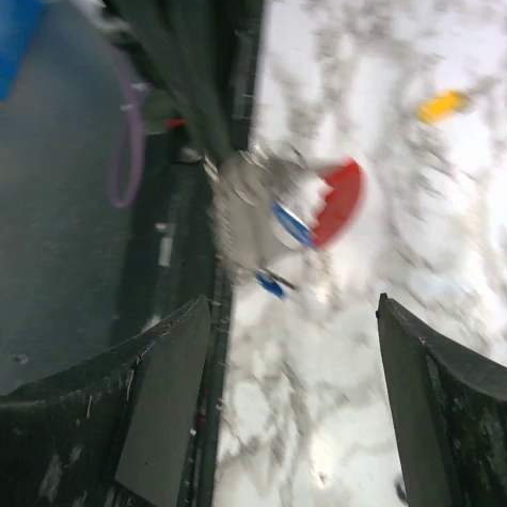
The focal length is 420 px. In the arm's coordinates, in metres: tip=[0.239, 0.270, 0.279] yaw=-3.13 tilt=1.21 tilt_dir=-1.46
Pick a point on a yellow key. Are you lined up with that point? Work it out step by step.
Yellow key: at (448, 101)
Going straight down, the gripper lands at: (378, 360)
Offset right in the picture ≈ 0.092 m
Offset up in the picture ≈ 0.266 m
Picture right, in the arm's axes = (cos(yaw), sin(yaw)) = (cos(-3.13), sin(-3.13)) = (-1.000, -0.012)
Picture up, in the arm's axes = (-sin(yaw), cos(yaw)) = (0.012, -1.000)
Move = offset right × picture right + offset up × picture up = 0.092 × (-1.000, -0.012) + 0.266 × (0.012, -1.000) = (-0.089, -0.267) m
Goal = tip + move = (0.239, 0.270) + (-0.089, -0.267) = (0.150, 0.003) m
Distance to move = √((-0.089)² + (-0.267)²) = 0.281 m
Lined up (within 0.02 m)? 0.281 ≥ 0.02, so no
